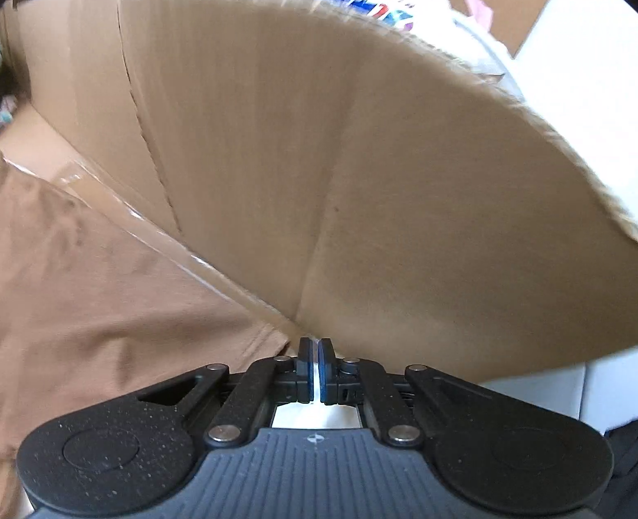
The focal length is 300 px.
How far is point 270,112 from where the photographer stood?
0.294 feet

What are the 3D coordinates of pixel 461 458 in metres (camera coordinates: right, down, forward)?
(0.028, 0.038, 0.044)

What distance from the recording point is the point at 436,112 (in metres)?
0.062

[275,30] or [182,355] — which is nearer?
[275,30]

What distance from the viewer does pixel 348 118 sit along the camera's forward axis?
0.252 feet

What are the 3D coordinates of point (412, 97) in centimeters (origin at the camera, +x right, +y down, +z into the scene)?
(2.2, -3.9, 6.2)

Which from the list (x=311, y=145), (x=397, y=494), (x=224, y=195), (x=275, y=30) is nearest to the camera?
(x=397, y=494)

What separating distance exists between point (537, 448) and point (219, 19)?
0.448 feet

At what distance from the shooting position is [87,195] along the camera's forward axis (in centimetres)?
21.2

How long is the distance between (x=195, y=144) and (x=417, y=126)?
0.103 metres

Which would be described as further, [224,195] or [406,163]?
[224,195]

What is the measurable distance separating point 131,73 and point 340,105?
0.375 feet

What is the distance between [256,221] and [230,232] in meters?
0.033

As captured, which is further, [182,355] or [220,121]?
[182,355]

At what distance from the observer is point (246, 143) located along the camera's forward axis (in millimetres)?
107

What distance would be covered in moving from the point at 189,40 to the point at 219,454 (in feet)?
0.393

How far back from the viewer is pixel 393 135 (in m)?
0.074

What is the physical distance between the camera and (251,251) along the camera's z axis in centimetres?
17.4

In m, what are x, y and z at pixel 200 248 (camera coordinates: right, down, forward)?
(-0.089, -0.009, 0.216)

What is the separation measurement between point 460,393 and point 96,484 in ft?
0.284

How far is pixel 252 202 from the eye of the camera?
0.136m

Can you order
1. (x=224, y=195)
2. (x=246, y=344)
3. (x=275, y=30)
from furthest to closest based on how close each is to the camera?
(x=246, y=344)
(x=224, y=195)
(x=275, y=30)

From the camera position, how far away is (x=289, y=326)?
19.7 centimetres
